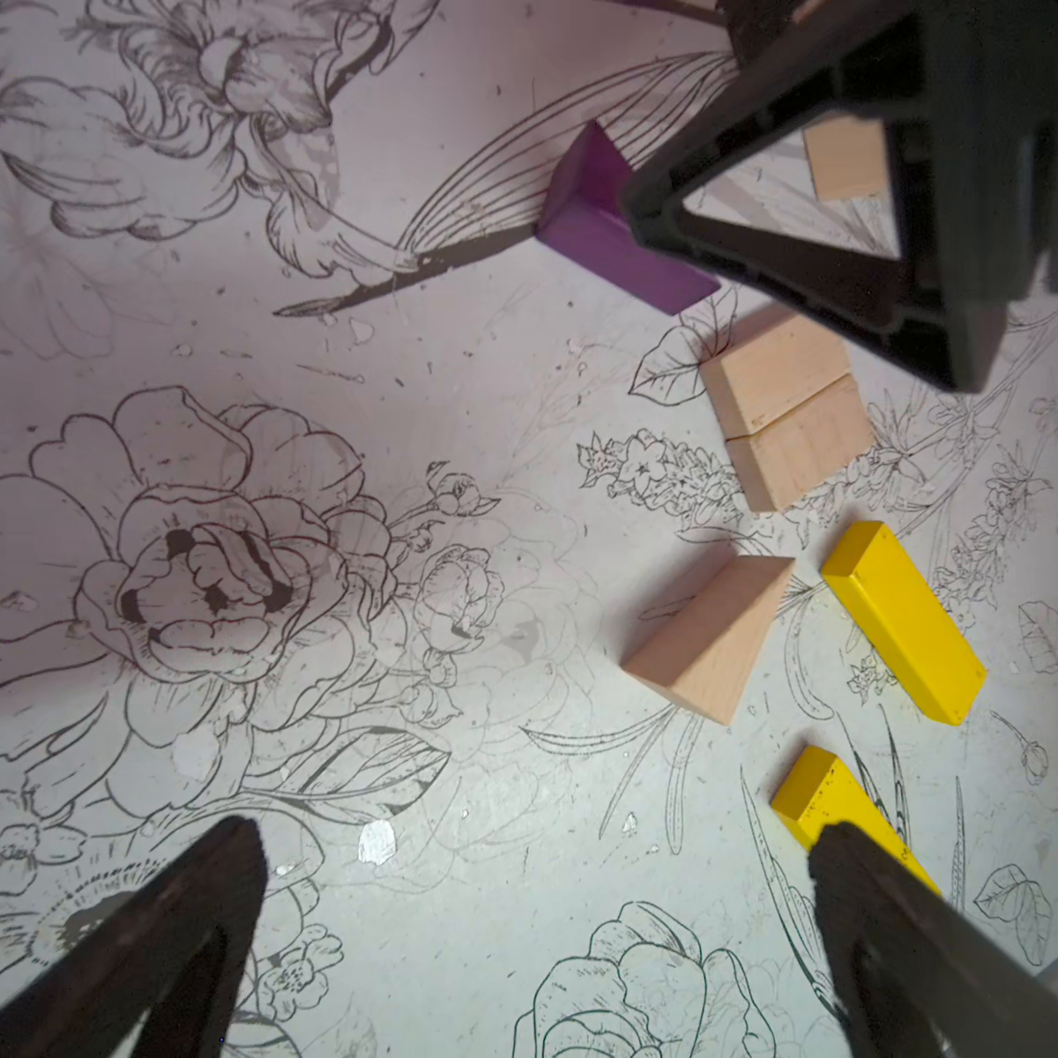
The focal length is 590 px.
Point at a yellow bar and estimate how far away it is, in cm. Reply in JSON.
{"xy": [873, 578], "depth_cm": 24.1}
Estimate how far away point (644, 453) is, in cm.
21.8
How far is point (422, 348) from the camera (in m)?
0.187
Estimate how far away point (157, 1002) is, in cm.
7.1
